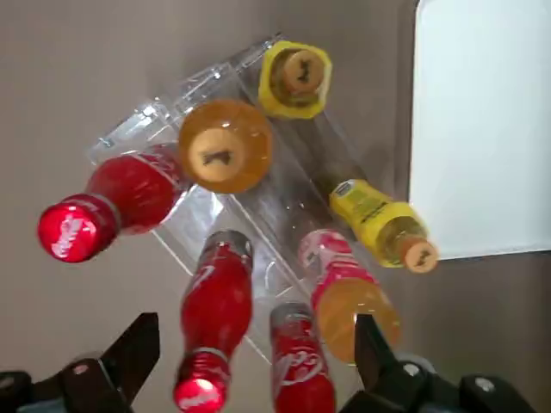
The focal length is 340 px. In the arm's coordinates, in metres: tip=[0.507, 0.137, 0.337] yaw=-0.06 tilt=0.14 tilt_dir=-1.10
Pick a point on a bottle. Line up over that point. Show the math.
Bottle: pixel (133, 189)
Where the gripper would land: (258, 190)
Offset right in the image ~ -0.067 m
Offset up in the image ~ 0.054 m
Image right, in the arm's axes = (cos(yaw), sin(yaw)) = (cos(-0.06), sin(-0.06)) = (0.998, -0.060)
Image up, in the arm's axes = (-sin(yaw), cos(yaw)) = (0.060, 0.998)
Move = offset right * image right + offset up * image up = -0.067 * (0.998, -0.060) + 0.054 * (0.060, 0.998) = (-0.064, 0.058) m
Goal = tip + move = (0.507, 0.137) + (-0.064, 0.058) = (0.443, 0.195) m
Length of the move = sqrt((-0.064)**2 + 0.058**2) = 0.086 m
Lined up before the move (within 0.02 m)? 0.086 >= 0.02, so no
